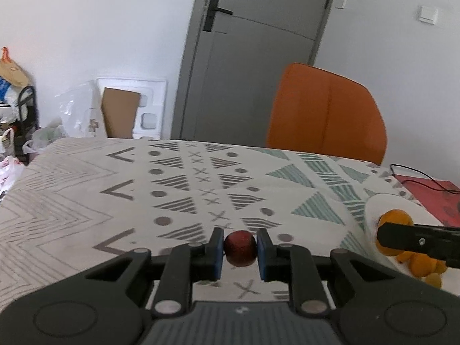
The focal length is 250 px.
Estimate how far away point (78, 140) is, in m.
0.344
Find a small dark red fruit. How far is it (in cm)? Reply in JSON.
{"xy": [240, 248], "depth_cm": 12.5}
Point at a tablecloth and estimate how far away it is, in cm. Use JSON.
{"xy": [76, 192], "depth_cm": 25.1}
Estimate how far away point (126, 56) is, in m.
1.267
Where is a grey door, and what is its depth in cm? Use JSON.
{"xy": [261, 42], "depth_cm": 143.6}
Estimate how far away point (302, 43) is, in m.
1.503
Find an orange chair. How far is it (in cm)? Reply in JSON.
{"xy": [328, 112], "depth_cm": 76.3}
